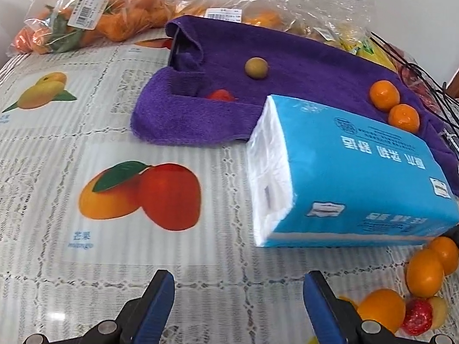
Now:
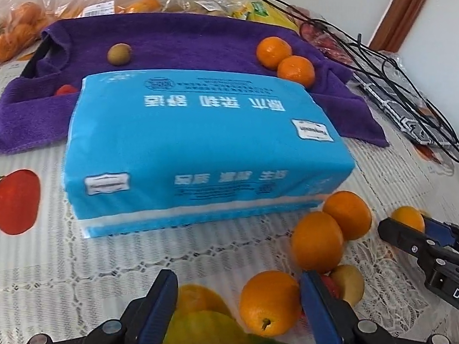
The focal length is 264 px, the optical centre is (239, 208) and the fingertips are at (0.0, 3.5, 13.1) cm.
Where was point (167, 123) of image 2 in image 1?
[363, 167]
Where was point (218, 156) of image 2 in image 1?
[396, 202]
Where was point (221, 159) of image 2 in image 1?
[397, 205]
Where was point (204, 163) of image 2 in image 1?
[389, 206]
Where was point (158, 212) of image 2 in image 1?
[334, 235]
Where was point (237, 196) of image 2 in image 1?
[388, 231]
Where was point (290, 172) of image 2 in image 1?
[428, 220]
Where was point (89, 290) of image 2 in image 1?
[260, 294]
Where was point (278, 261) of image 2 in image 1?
[396, 284]
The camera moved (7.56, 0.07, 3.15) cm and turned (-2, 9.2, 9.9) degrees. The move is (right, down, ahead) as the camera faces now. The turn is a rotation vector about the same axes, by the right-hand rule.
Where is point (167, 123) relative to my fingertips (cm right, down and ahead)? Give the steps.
Match in image 1: (363, 167)
Lens distortion: too large to triangulate
Depth ~ 11.3 cm
Right of the camera ~ -3.3 cm
Down from the camera ~ -3.9 cm
From the fingertips = (right, down, depth) - fingertips = (-3.3, -3.9, 11.3) - (0.0, 3.5, 13.1) = (-3.3, -7.4, -1.8) cm
Would closing now pinch that exact spot? no
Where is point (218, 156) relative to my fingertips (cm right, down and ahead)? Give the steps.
Match in image 1: (396, 202)
Lens distortion: too large to triangulate
Depth ~ 11.5 cm
Right of the camera = (x - centre x) * depth / focal length = (218 - 239) * 11.5 / 264 = -0.9 cm
Down from the camera = (y - centre y) * depth / focal length = (156 - 208) * 11.5 / 264 = -2.3 cm
From the fingertips = (right, down, depth) - fingertips = (-0.9, -2.3, 11.5) - (0.0, 3.5, 13.1) = (-0.9, -5.8, -1.6) cm
Would closing now pinch that exact spot? no
